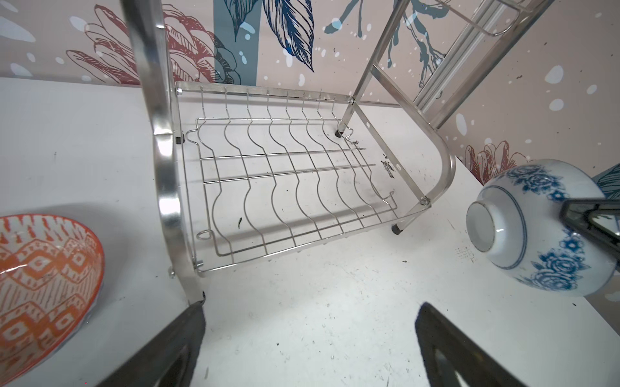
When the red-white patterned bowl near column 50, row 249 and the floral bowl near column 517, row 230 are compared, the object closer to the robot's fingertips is the floral bowl.
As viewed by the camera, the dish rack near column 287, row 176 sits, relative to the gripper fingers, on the left.
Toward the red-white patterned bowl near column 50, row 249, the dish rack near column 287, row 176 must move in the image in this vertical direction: down.
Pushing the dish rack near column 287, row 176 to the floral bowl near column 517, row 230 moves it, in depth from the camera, closer
